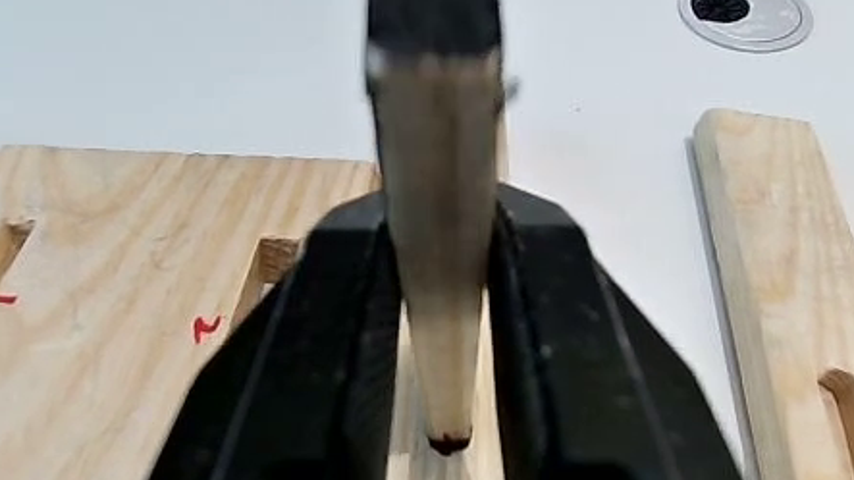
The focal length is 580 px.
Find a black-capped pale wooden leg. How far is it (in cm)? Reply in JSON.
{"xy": [436, 141], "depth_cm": 5.8}
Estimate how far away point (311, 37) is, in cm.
28.1
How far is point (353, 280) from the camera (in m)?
0.070
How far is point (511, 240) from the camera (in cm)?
7.6
